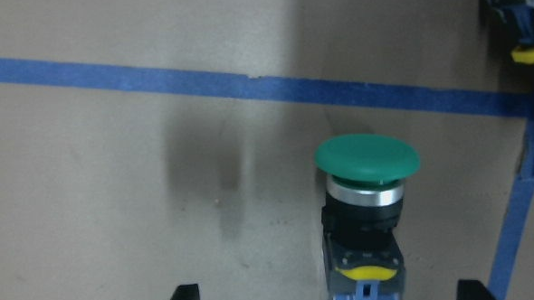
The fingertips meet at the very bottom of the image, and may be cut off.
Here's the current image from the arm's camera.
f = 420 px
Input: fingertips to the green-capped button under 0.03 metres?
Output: No
